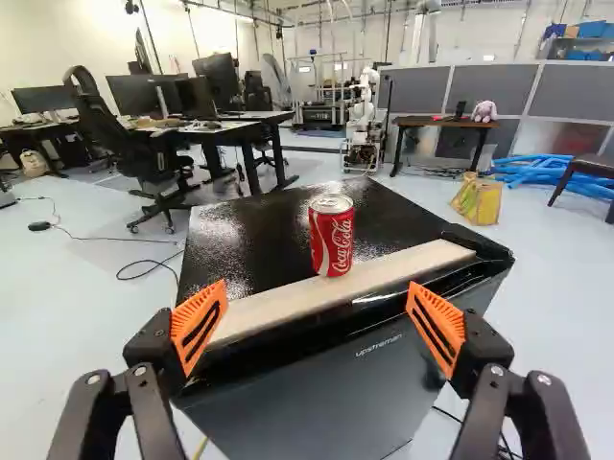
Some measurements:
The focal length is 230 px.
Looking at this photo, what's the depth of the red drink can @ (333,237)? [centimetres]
27.7 centimetres.

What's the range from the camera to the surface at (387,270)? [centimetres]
32.6 centimetres.

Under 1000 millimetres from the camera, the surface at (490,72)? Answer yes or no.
No.

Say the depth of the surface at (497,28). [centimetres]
526.5 centimetres.

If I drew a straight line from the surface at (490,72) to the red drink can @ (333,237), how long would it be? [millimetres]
3557 millimetres.

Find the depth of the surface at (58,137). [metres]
3.719 metres.

